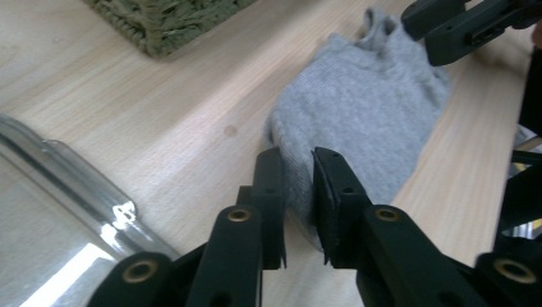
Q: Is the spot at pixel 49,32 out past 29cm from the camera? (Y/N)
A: N
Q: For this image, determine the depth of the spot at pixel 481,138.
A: 19.4cm
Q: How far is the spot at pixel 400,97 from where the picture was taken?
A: 16.6cm
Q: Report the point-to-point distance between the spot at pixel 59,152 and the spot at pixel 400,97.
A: 17.2cm
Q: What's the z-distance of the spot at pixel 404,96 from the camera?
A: 16.7cm
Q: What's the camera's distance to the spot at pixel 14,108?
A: 10.5cm
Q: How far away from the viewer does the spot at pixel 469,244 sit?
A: 15.3cm
